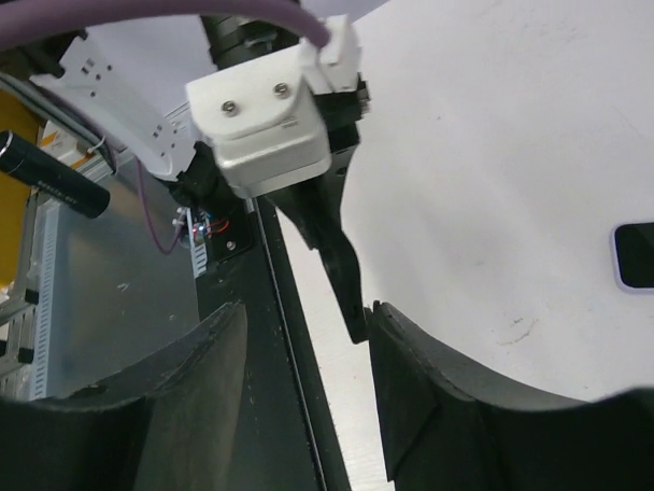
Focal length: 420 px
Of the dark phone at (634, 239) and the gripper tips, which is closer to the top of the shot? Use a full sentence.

The dark phone at (634, 239) is closer to the top edge than the gripper tips.

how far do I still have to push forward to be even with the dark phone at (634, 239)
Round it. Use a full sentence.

Depth-wise, along the approach, the dark phone at (634, 239) lies in front of the fingers by 20 centimeters.

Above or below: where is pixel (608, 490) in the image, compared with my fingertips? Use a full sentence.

Pixel (608, 490) appears below the fingertips in the image.

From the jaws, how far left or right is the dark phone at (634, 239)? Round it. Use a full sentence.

Measured left/right from the fingertips, the dark phone at (634, 239) sits 33 centimeters to the right.

